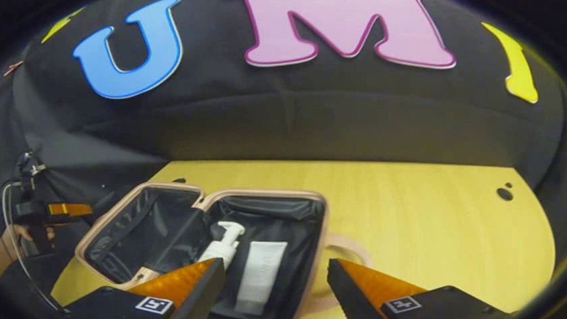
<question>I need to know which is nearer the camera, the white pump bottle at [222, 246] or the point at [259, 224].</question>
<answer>That would be the white pump bottle at [222, 246].</answer>
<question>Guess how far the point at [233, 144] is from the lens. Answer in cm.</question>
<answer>It's roughly 50.5cm from the lens.</answer>
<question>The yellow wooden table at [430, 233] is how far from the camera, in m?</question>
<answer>0.296m, roughly.</answer>
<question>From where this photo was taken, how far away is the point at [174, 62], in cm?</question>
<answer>I'd estimate 33.9cm.</answer>
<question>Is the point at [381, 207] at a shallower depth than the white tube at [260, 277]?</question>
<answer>Nope.</answer>
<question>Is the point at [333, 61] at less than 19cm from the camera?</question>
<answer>Nope.</answer>
